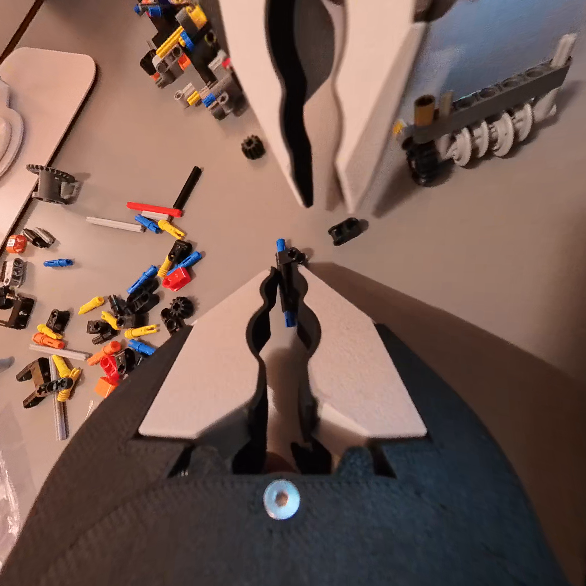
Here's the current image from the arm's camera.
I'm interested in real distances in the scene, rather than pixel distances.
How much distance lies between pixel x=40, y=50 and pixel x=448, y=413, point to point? 45.7 cm
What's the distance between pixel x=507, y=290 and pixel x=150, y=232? 20.3 cm
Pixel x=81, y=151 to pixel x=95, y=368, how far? 18.2 cm
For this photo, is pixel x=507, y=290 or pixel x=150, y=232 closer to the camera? Pixel x=507, y=290
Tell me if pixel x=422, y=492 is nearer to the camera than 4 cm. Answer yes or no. No
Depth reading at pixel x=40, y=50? 29.0 cm
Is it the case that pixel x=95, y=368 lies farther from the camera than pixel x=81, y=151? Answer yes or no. No
